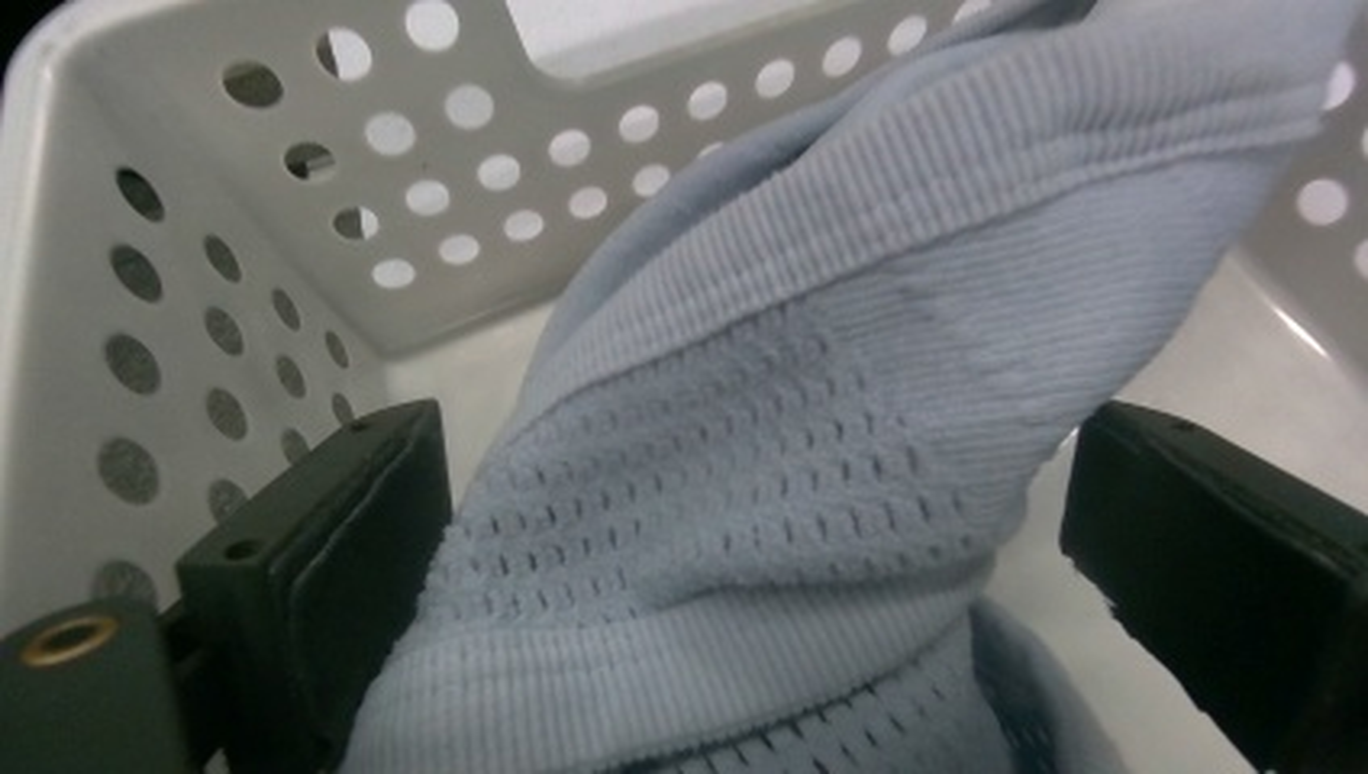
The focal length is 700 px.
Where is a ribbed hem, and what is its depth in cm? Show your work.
Pixel: (595, 698)
Edge pixels: (363, 718), (917, 649)
Size in pixels = √((917 − 363)² + (718 − 649)²) = 558 px
Physical size ≈ 5.2 cm
Depth = focal length × physical size / size in pixels = 700 × 5.2 / 558 = 6.5 cm
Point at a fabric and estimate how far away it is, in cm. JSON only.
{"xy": [853, 324], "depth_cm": 6.2}
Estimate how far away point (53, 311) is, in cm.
7.7
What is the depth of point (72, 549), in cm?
6.8
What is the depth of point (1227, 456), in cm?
7.5
